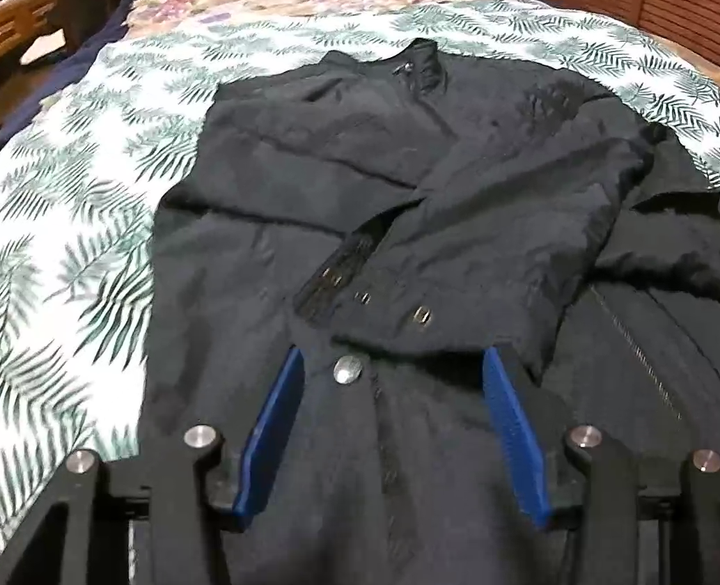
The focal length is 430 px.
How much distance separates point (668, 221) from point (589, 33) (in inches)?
25.64

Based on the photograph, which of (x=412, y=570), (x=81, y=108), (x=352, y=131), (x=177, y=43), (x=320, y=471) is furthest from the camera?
(x=177, y=43)

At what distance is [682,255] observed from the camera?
0.22m

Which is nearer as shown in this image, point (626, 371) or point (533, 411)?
point (533, 411)

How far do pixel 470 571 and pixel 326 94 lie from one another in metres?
0.47

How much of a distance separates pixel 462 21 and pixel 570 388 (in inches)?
32.79

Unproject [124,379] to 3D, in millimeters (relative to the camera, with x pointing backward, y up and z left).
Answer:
(-221, -54, 138)

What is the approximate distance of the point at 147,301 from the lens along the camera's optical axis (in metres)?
0.27

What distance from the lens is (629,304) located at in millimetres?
224

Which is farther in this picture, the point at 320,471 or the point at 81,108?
the point at 81,108

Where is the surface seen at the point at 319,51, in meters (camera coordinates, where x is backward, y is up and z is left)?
(-0.642, 0.406, 0.076)

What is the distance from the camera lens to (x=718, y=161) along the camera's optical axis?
0.39 metres

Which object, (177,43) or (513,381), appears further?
(177,43)

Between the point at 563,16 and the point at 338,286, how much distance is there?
88.1cm

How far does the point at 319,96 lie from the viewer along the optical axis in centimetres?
45.4

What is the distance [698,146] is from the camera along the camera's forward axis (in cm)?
41.5

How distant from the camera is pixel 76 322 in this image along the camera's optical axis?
0.25 m

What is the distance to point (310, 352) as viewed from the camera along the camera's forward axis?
0.737 ft

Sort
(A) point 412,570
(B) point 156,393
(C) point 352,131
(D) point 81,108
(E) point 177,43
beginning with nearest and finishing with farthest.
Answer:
(A) point 412,570 < (B) point 156,393 < (C) point 352,131 < (D) point 81,108 < (E) point 177,43

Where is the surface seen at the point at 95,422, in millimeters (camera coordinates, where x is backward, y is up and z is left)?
(-196, -75, 146)

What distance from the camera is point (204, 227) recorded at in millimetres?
291

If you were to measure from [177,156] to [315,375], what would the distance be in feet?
1.01

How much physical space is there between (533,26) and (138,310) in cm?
88.3
